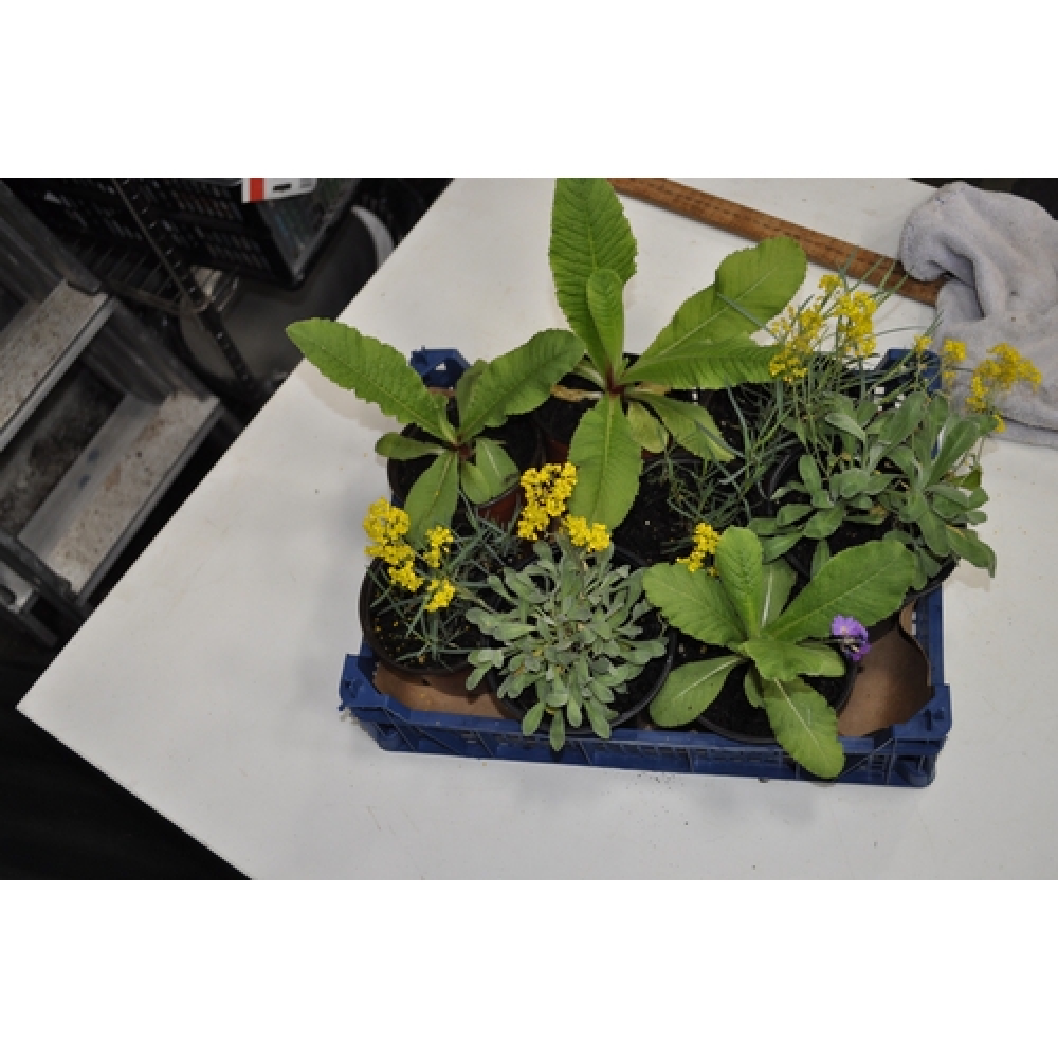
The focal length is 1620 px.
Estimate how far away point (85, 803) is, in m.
1.440
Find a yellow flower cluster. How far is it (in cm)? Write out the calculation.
Location: (405, 555)
Endpoints: (371, 504), (449, 602)
Size in the image = sqrt((449 - 371)^2 + (602 - 504)^2) = 125 px
Actual size ≈ 7.8 cm
Distance from the camera = focal length * actual size / size in the image = 1620 * 7.8 / 125 = 101.1 cm
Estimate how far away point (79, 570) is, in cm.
144.7
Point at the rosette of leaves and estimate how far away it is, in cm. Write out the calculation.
Location: (669, 354)
Endpoints: (610, 185), (614, 527)
Size in the image = sqrt((614 - 610)^2 + (527 - 185)^2) = 342 px
Actual size ≈ 22.1 cm
Distance from the camera = focal length * actual size / size in the image = 1620 * 22.1 / 342 = 104.7 cm
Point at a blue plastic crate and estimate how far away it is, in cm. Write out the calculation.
Location: (635, 743)
Endpoints: (348, 667), (936, 752)
Size in the image = sqrt((936 - 348)^2 + (752 - 667)^2) = 594 px
Actual size ≈ 38.7 cm
Distance from the camera = focal length * actual size / size in the image = 1620 * 38.7 / 594 = 105.5 cm
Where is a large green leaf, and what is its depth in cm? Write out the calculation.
Location: (587, 252)
Endpoints: (589, 180), (599, 371)
Size in the image = sqrt((599 - 589)^2 + (371 - 180)^2) = 191 px
Actual size ≈ 12.3 cm
Distance from the camera = focal length * actual size / size in the image = 1620 * 12.3 / 191 = 104.3 cm
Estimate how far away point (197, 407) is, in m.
1.507
